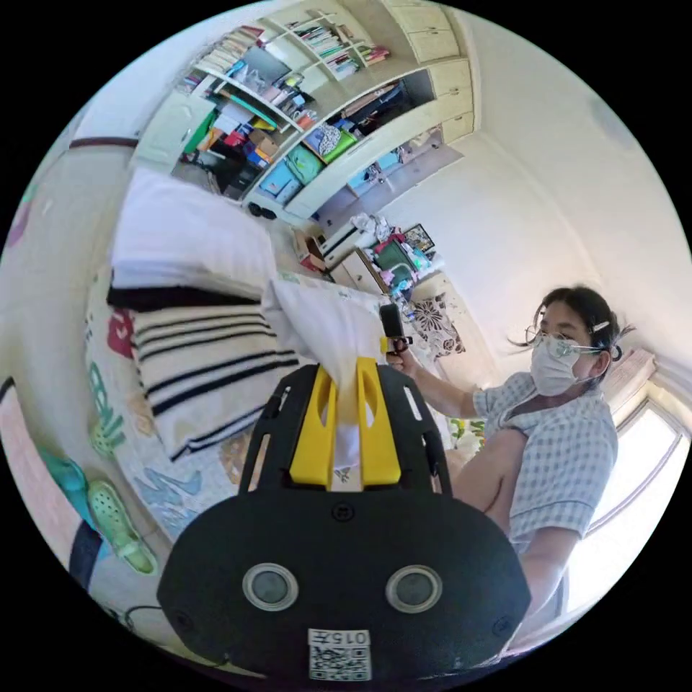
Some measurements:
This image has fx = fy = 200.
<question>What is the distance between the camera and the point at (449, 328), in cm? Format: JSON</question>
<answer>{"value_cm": 185}</answer>
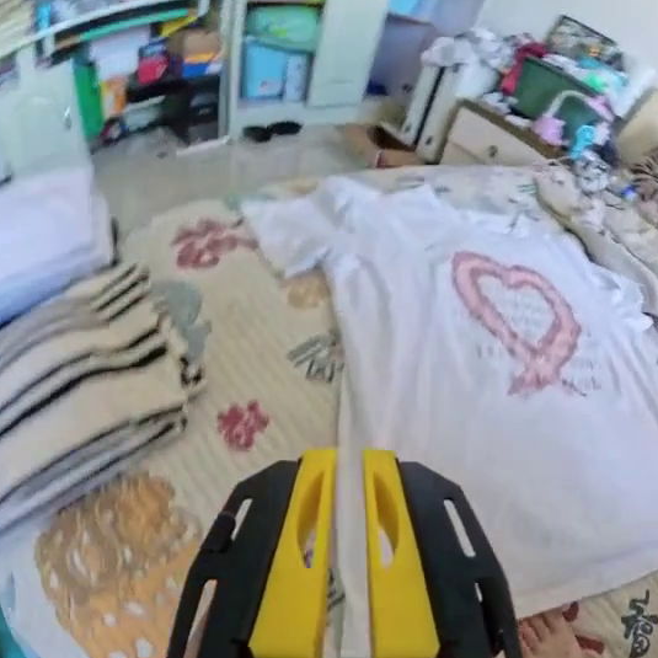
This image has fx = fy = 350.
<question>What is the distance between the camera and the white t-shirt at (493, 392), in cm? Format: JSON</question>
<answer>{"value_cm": 39}</answer>
